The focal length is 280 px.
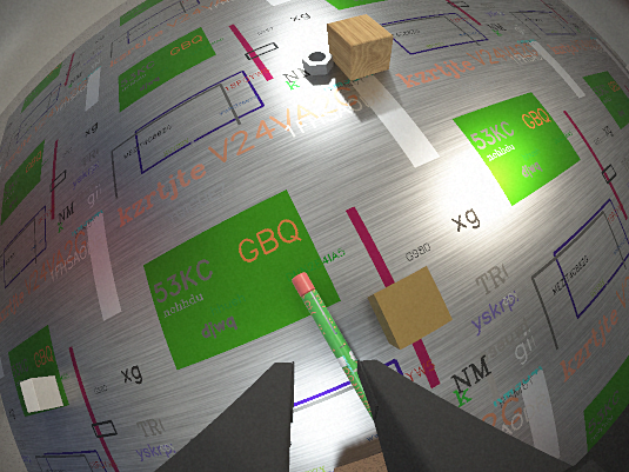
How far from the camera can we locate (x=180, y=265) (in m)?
0.202

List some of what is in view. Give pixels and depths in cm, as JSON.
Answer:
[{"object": "cube", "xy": [41, 393], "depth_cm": 15.3}, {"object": "block", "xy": [409, 308], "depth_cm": 14.8}, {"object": "marker", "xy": [330, 333], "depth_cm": 17.0}, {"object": "nut", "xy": [316, 57], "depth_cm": 24.1}]

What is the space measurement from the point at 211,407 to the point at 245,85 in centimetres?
28.5

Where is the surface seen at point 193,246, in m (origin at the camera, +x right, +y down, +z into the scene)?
(-0.094, 0.008, 0.205)

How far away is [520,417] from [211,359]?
0.806 feet

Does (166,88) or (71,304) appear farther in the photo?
(166,88)

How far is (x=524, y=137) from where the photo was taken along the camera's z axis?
0.210 m

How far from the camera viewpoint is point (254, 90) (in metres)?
0.243

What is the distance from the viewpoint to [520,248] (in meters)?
0.184

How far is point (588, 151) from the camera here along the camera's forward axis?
0.202 m

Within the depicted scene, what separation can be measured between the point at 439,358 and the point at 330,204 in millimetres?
134

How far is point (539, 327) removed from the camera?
0.545 ft

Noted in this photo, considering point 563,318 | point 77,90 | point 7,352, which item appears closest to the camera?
point 563,318

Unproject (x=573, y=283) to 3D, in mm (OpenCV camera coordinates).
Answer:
(225, 36, 171)

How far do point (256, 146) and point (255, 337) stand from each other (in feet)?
0.493

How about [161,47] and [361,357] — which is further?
[161,47]

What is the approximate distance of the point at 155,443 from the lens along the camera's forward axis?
6.41 inches

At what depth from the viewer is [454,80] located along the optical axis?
23.1 cm
